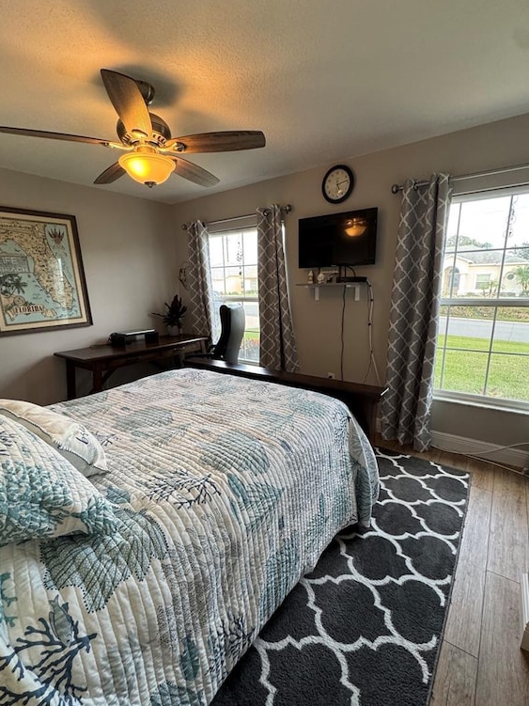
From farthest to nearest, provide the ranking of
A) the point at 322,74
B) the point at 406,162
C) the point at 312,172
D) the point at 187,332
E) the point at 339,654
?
the point at 187,332
the point at 312,172
the point at 406,162
the point at 322,74
the point at 339,654

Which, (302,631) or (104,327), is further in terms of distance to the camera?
(104,327)

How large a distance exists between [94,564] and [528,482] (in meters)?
2.71

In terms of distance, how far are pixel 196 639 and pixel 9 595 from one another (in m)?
0.53

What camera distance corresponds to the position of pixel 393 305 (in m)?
2.64

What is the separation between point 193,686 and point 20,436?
2.82 ft

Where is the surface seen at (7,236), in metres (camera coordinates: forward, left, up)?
(2.92, 2.28, 1.02)

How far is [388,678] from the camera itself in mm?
1079

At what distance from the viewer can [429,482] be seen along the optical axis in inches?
85.9

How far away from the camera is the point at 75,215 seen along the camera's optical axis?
3353mm

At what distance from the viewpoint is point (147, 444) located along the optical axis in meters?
1.32

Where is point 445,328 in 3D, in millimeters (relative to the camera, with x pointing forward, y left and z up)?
(2611, -1488, 194)

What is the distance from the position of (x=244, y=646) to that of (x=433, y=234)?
8.81ft

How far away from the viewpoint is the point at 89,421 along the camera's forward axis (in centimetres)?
156

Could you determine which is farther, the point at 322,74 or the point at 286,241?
the point at 286,241

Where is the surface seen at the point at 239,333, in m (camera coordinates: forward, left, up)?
(3.16, 0.25, 0.19)

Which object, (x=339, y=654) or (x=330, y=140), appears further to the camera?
(x=330, y=140)

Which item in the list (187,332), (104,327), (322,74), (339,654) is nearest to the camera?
(339,654)

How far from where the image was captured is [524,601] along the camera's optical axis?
1262 mm

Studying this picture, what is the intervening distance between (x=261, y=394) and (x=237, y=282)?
7.49 feet

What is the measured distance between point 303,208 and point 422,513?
8.93 feet

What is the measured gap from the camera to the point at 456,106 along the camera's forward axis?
207 cm

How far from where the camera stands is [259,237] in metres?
3.29
